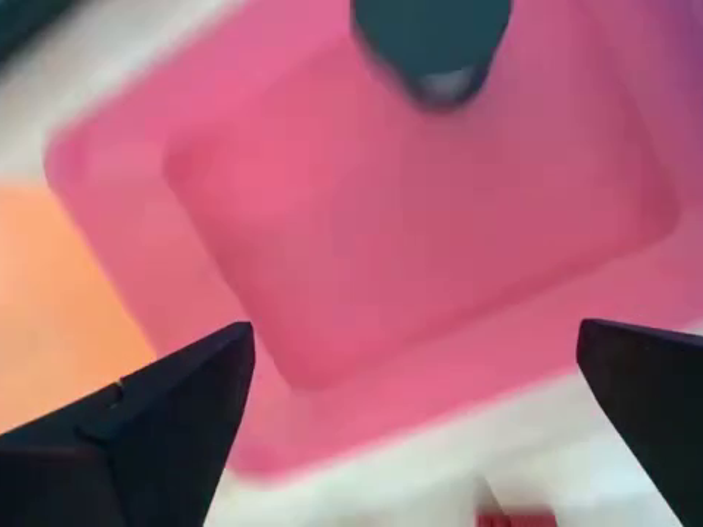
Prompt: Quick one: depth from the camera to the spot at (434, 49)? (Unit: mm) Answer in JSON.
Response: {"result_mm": 134}

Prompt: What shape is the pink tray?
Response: Rectangular with rounded corners

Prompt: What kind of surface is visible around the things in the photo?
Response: They are on a pale, whitish surface.

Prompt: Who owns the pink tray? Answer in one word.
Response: Unknown

